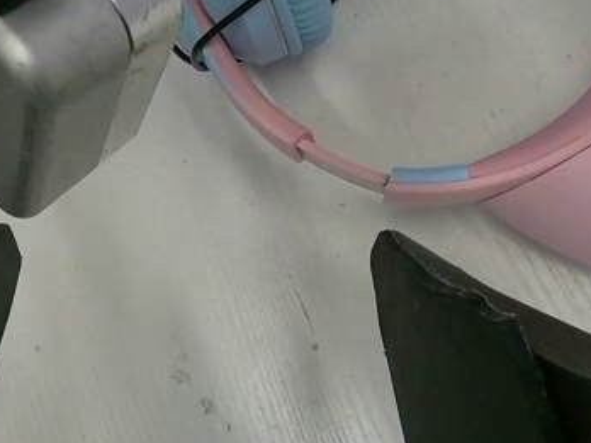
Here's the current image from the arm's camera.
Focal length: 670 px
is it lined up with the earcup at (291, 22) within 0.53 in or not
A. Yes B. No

B

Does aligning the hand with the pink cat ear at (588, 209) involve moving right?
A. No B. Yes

B

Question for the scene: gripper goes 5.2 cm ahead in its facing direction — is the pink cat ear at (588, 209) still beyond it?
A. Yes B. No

B

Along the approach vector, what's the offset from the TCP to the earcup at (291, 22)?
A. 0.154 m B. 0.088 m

B

